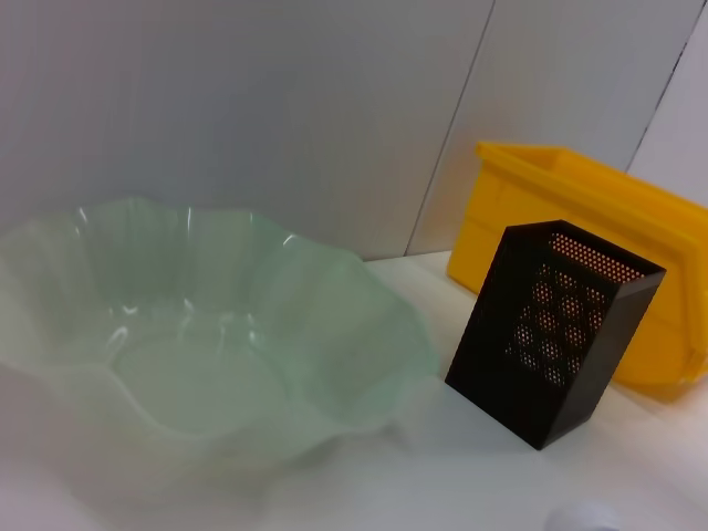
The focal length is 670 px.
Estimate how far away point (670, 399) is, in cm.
48.7
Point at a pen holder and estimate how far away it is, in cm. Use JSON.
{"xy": [553, 332], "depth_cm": 36.7}
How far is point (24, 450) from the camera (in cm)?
28.0
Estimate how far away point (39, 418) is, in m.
0.299
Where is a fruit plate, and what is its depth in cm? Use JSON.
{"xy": [199, 355], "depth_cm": 37.0}
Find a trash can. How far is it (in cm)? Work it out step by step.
Location: (597, 243)
Endpoints: (499, 422), (593, 235)
Span in the image = √((593 − 499)² + (422 − 235)²) = 209 px
Real span ≈ 12.9 cm
Depth = focal length × real span ÷ span in the image = 670 × 12.9 ÷ 209 = 41.4 cm
